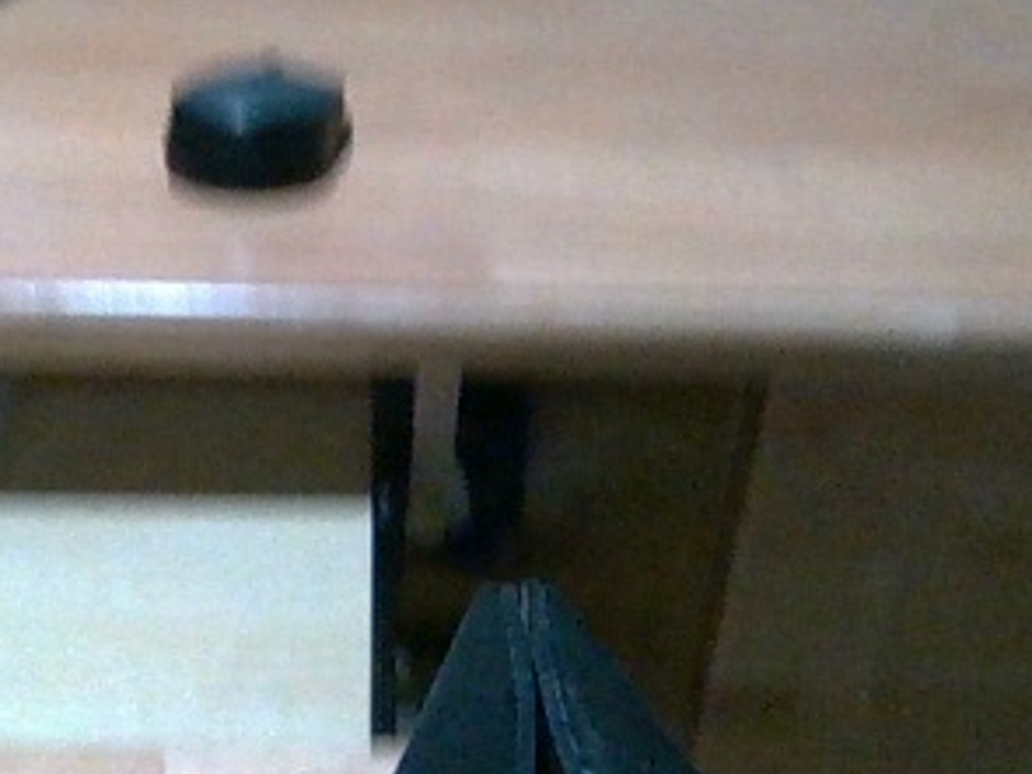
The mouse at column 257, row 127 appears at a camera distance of 46.7 cm.
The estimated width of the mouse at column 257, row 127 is 6.5 cm.
